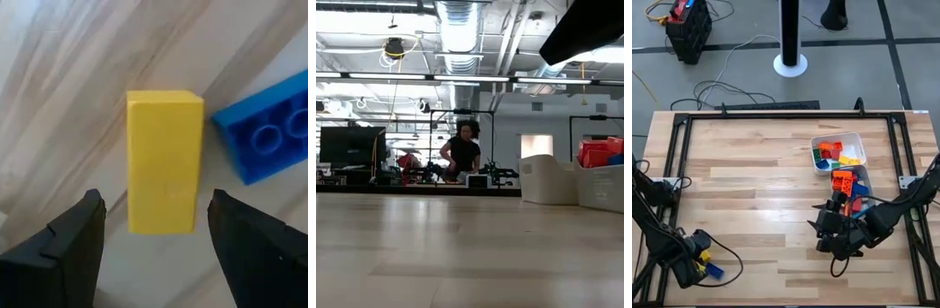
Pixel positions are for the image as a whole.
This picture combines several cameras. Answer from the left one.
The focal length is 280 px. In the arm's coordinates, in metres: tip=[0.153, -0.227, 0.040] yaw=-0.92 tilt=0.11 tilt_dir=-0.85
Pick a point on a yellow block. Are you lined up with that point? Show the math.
Yellow block: pixel (164, 161)
Where the gripper would land: (152, 194)
Error right in the picture ≈ 0.004 m
Error up in the picture ≈ 0.016 m
Picture right, in the arm's axes = (cos(yaw), sin(yaw)) = (cos(-0.92), sin(-0.92)) = (0.606, -0.796)
Picture up, in the arm's axes = (-sin(yaw), cos(yaw)) = (0.796, 0.606)
Move = error right × picture right + error up × picture up = 0.004 × (0.606, -0.796) + 0.016 × (0.796, 0.606) = (0.015, 0.007) m
Goal = tip + move = (0.153, -0.227) + (0.015, 0.007) = (0.168, -0.220) m
Length of the move = √(0.015² + 0.007²) = 0.017 m
Lined up (within 0.02 m)? 0.017 < 0.02, so yes
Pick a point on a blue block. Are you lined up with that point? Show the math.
Blue block: pixel (299, 120)
Where the gripper would land: (152, 194)
Error right in the picture ≈ 0.061 m
Error up in the picture ≈ 0.030 m
Picture right, in the arm's axes = (cos(yaw), sin(yaw)) = (cos(-0.92), sin(-0.92)) = (0.606, -0.796)
Picture up, in the arm's axes = (-sin(yaw), cos(yaw)) = (0.796, 0.606)
Move = error right × picture right + error up × picture up = 0.061 × (0.606, -0.796) + 0.030 × (0.796, 0.606) = (0.061, -0.030) m
Goal = tip + move = (0.153, -0.227) + (0.061, -0.030) = (0.214, -0.257) m
Length of the move = √(0.061² + (-0.030)²) = 0.068 m
Lined up (within 0.02 m)? 0.068 ≥ 0.02, so no
